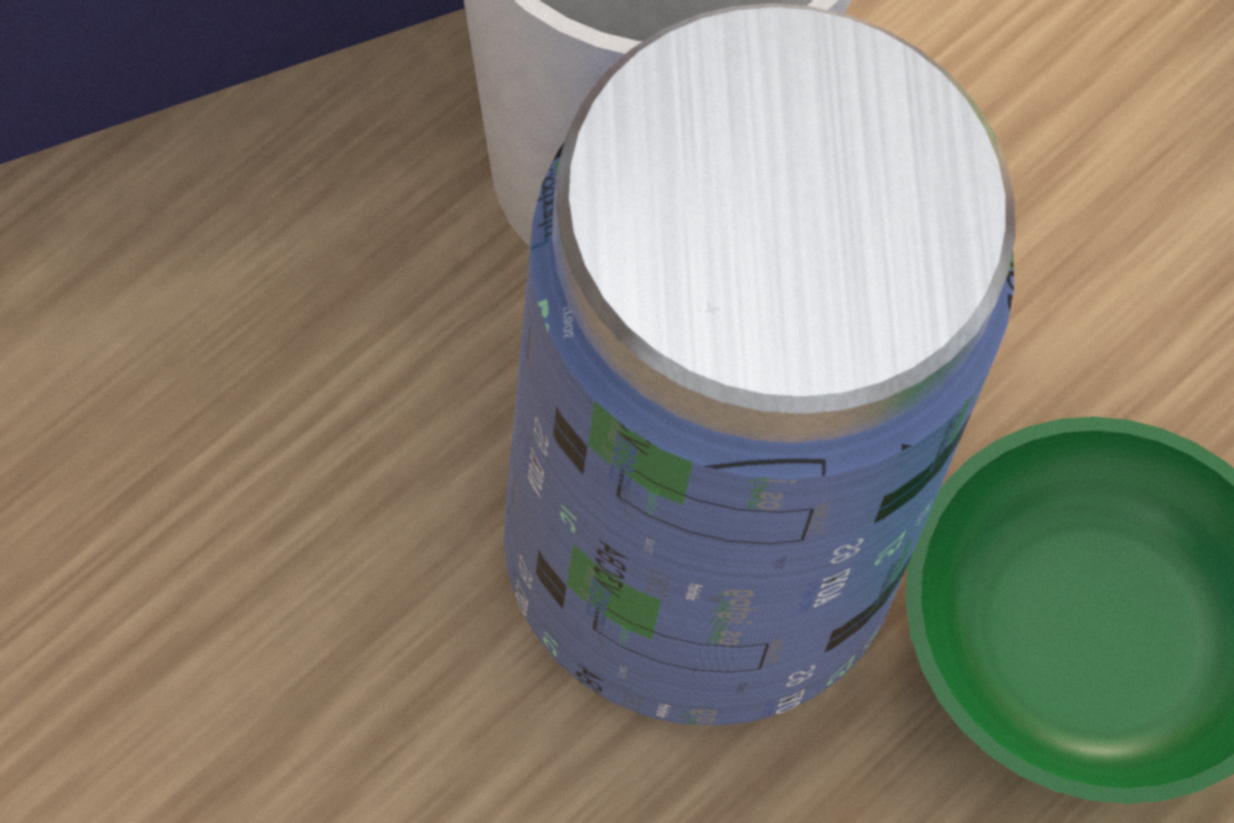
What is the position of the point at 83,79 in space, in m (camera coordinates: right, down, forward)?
(-0.107, -0.067, 0.626)

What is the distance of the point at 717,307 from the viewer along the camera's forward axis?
1.558 ft

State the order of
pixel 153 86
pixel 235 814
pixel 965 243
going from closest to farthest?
pixel 965 243, pixel 235 814, pixel 153 86

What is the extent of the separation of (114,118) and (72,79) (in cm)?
2.1

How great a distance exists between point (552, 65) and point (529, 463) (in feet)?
0.231

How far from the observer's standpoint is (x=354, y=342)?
631 mm

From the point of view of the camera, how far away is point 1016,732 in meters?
0.599

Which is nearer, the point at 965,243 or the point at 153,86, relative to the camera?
the point at 965,243

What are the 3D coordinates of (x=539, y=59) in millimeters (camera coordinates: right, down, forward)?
(-14, -62, 552)

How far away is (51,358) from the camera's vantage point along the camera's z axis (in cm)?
62.5

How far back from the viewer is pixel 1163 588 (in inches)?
24.29

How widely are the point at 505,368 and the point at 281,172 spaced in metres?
0.064

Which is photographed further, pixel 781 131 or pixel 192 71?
pixel 192 71

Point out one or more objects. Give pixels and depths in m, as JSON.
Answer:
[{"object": "bowl", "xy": [1085, 608], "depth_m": 0.614}]

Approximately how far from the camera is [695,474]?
0.490 meters

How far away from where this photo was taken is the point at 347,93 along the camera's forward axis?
655mm

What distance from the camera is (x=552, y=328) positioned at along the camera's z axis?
1.617ft

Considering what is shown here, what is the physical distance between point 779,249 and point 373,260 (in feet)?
0.578
